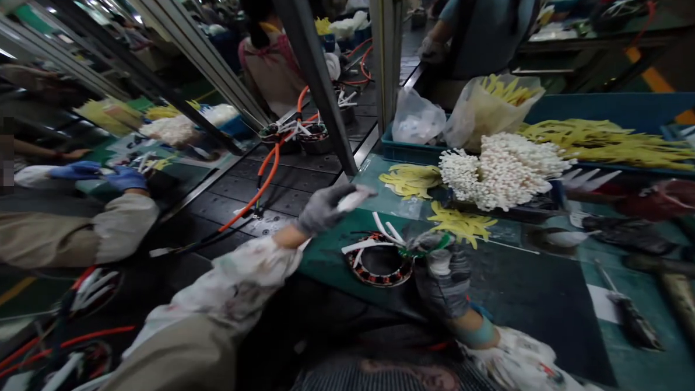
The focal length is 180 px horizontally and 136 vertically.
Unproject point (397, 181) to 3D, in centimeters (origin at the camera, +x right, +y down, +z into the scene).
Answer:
(13.3, -4.9, 48.4)

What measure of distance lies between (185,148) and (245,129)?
0.231 m

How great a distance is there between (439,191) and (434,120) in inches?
10.24

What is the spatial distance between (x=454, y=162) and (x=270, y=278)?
400 millimetres

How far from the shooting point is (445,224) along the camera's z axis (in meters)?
0.397

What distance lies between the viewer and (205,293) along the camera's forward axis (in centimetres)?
24.9

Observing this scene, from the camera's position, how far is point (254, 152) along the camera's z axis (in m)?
0.721

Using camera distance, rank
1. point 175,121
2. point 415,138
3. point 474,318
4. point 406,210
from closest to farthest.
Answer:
1. point 474,318
2. point 406,210
3. point 415,138
4. point 175,121

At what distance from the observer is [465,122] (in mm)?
382

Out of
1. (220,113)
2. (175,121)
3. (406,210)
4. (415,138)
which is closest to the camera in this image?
(406,210)

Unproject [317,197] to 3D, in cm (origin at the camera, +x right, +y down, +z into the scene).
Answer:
(-4.4, 0.4, 26.9)

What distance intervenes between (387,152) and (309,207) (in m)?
0.357

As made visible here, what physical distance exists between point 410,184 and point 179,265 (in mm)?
649

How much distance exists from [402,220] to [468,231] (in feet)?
0.451

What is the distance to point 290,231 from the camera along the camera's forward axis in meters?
0.279

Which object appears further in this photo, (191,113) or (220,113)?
(220,113)

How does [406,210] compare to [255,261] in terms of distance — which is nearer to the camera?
[255,261]

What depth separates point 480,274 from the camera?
33.4cm

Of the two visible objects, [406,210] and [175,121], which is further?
[175,121]

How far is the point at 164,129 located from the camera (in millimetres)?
647

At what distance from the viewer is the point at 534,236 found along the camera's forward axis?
1.160ft

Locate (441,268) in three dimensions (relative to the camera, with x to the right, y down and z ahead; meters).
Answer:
(0.116, 0.118, 0.218)

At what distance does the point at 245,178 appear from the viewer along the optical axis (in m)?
0.619
